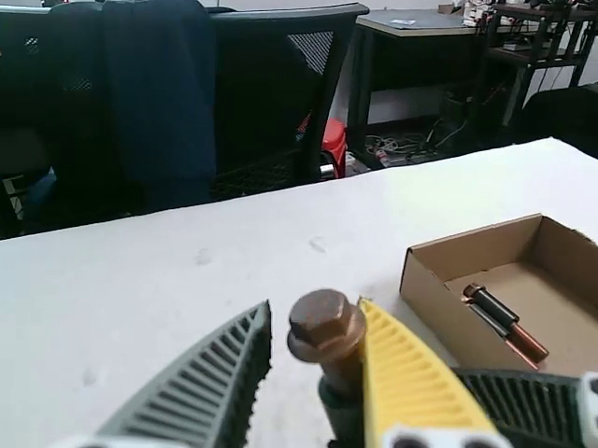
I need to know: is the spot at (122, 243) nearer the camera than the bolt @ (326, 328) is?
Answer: No
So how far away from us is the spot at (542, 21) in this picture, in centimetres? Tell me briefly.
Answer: Estimated at 160.2 cm.
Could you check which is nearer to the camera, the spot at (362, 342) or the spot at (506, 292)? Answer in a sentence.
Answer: The spot at (362, 342) is in front.
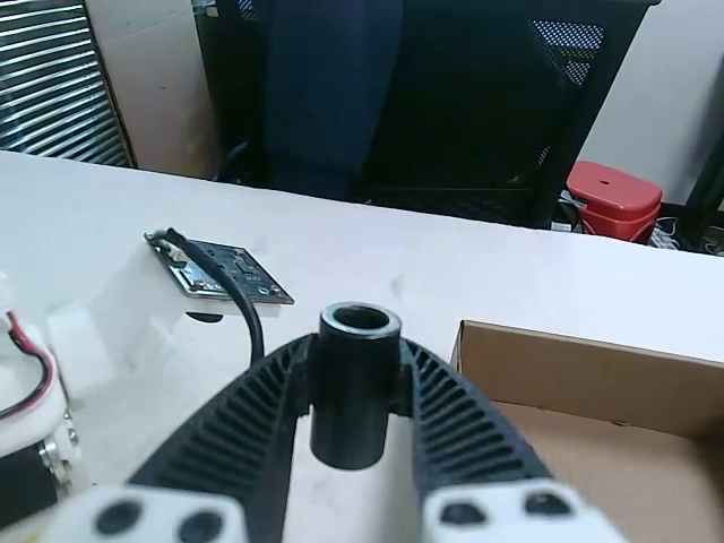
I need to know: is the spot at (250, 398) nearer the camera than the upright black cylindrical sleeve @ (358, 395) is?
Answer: Yes
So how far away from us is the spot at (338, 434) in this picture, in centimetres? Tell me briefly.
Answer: Estimated at 13.1 cm.
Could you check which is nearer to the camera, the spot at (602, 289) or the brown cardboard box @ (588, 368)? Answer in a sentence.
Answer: The brown cardboard box @ (588, 368) is in front.
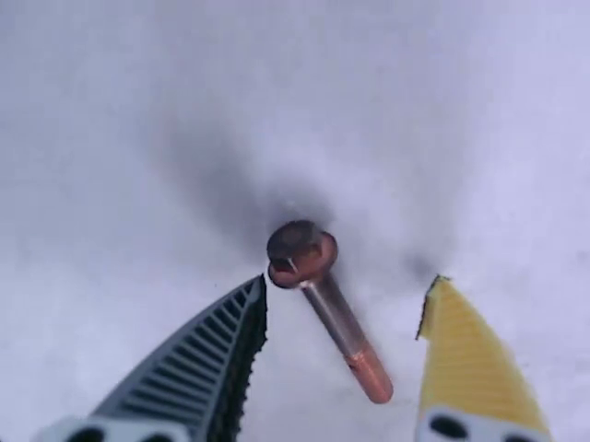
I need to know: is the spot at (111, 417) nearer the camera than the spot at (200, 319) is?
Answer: Yes
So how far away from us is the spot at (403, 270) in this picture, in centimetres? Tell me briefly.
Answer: Estimated at 13.0 cm.
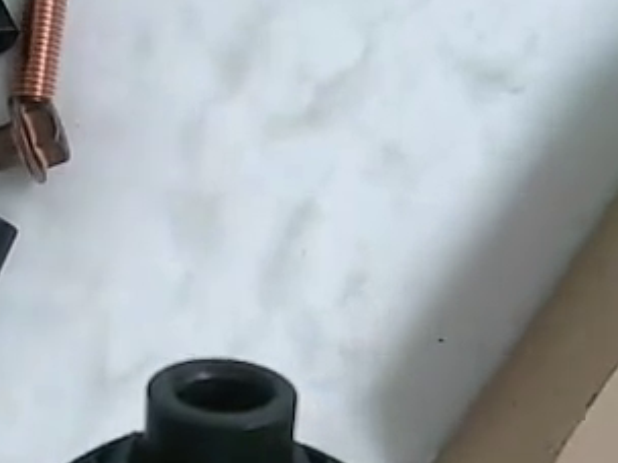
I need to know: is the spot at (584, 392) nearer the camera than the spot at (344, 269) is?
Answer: Yes
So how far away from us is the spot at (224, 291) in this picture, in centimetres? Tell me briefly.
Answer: Estimated at 22.0 cm.
